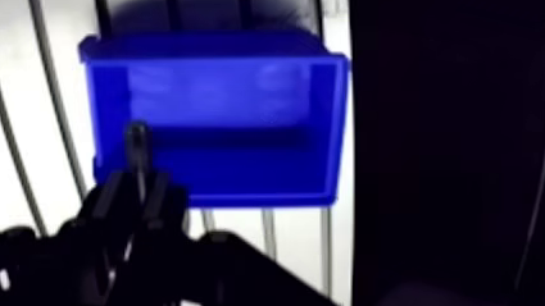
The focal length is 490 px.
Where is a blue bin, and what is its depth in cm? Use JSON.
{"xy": [236, 94], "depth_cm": 36.4}
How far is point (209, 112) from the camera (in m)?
0.368
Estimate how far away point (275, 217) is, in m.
0.412
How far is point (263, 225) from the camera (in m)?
0.420
